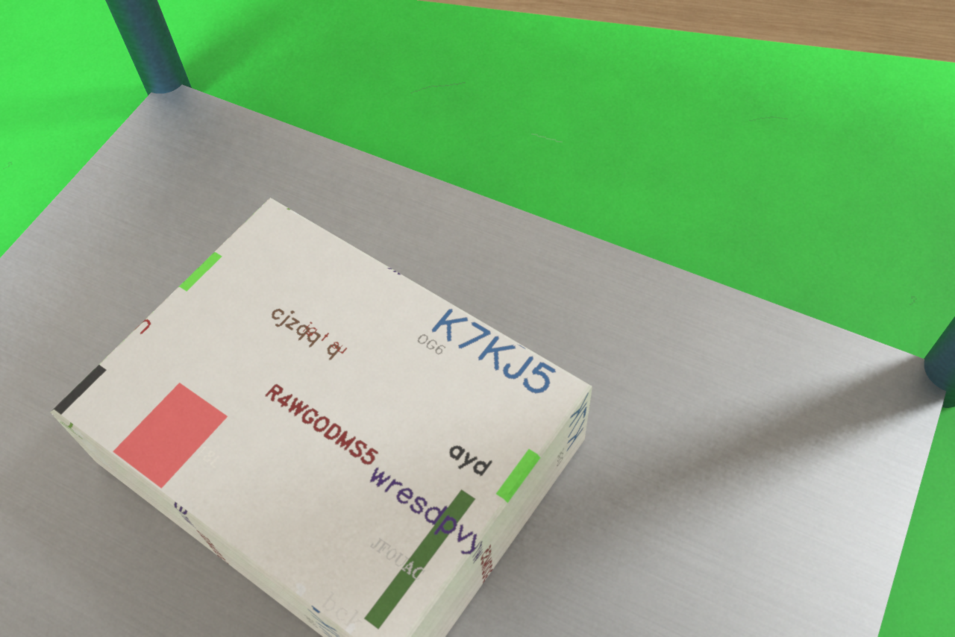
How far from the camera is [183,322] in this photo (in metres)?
0.20

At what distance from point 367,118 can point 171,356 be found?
0.11m

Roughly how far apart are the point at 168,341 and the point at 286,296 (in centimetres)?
2.6

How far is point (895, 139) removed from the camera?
0.27m

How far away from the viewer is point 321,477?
183mm

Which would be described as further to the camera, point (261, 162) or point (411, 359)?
point (261, 162)

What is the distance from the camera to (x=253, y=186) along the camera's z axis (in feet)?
0.84

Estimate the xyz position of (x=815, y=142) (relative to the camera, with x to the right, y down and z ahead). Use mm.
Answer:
(94, -49, 267)

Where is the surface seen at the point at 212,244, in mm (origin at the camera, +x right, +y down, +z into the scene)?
(-68, -19, 247)

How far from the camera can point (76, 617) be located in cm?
19.8

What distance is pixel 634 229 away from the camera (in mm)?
254

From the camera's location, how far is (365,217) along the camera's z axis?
250 millimetres

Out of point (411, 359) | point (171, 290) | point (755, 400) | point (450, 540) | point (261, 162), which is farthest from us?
point (261, 162)

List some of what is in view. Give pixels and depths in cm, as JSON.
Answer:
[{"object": "box", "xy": [331, 429], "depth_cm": 18.8}]

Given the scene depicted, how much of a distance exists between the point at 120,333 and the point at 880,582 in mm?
180

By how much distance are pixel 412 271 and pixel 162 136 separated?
8.5 cm

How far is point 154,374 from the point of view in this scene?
0.644 ft

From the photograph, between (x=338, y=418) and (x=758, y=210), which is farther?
(x=758, y=210)
